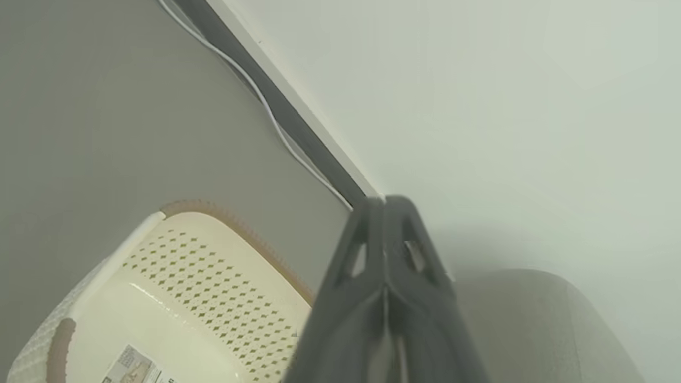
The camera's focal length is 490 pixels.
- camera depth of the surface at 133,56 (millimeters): 714
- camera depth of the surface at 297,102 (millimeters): 881
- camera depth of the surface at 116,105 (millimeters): 663
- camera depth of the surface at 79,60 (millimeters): 646
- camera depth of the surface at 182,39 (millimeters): 804
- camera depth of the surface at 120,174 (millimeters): 631
